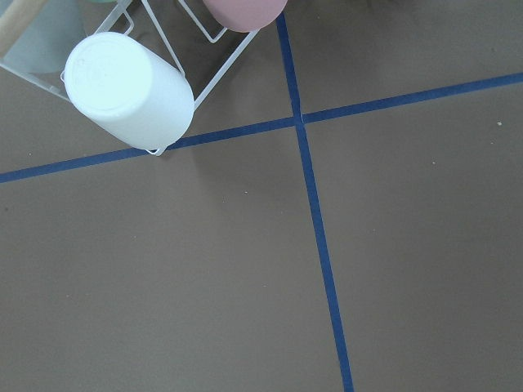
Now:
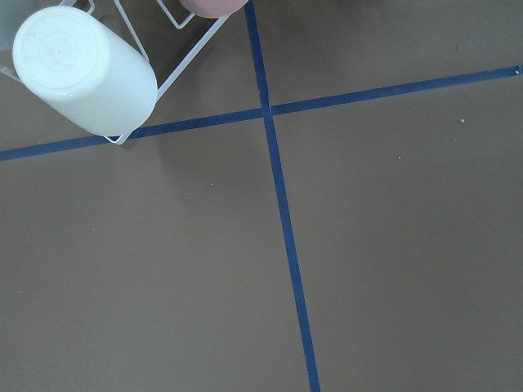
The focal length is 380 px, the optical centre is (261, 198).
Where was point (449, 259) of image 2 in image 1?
[486, 265]
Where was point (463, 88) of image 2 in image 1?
[500, 91]
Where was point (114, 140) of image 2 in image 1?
[153, 152]
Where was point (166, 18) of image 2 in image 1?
[200, 33]
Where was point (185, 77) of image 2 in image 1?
[219, 89]
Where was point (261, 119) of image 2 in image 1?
[293, 128]
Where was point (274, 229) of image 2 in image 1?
[307, 235]
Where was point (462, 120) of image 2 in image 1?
[500, 123]
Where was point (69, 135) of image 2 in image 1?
[112, 148]
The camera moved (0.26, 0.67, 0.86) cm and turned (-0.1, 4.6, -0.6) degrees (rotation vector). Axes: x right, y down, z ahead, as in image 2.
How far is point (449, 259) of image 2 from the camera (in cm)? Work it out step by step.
Same point in image 1: (486, 265)
Lens distortion: small
With the camera's turn undone = (486, 265) rotated by (0.1, -4.6, 0.6) degrees = (446, 264)
Shift in y = 264 - 259 = 5 px, too small to triangulate
Depth ≈ 38.4 cm
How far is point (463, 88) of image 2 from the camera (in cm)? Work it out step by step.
Same point in image 1: (500, 91)
Lens distortion: small
With the camera's turn undone = (500, 91) rotated by (0.1, -4.6, 0.6) degrees = (461, 97)
Shift in y = 97 - 88 = 9 px, too small to triangulate
Depth ≈ 38.4 cm
